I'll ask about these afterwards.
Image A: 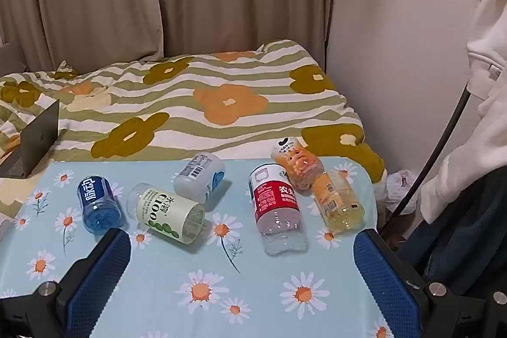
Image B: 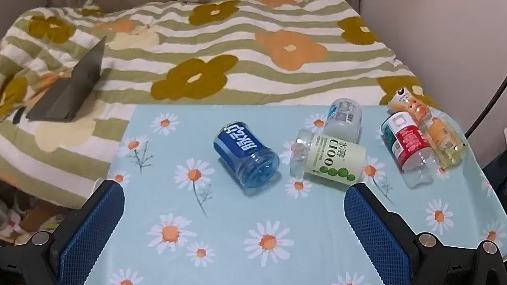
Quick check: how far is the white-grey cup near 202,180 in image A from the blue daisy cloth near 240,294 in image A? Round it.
18 cm.
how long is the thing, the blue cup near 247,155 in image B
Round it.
11 cm.
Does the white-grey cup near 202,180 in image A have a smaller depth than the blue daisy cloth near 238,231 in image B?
No.
